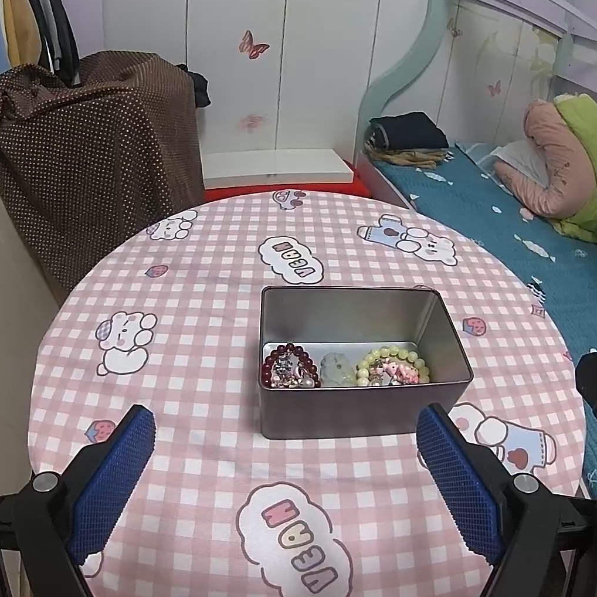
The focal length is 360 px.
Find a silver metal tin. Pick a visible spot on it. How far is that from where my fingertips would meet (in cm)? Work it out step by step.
Where the fingertips would meet: at (287, 406), depth ~ 13.1 cm
Silver metal tin: at (350, 321), depth ~ 30.7 cm
Forward = object depth - fingertip depth = 30.7 - 13.1 = 17.6 cm
Right of the fingertips ~ 5.3 cm
Down from the fingertips ~ -2.6 cm
Total distance = sqrt(forward**2 + right**2 + down**2) = sqrt(17.6**2 + 5.3**2 + (-2.6)**2) = 18.6 cm
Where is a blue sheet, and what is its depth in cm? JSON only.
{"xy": [578, 279], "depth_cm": 92.0}
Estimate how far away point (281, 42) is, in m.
1.215
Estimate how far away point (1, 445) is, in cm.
64.9
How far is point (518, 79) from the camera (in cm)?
135.4
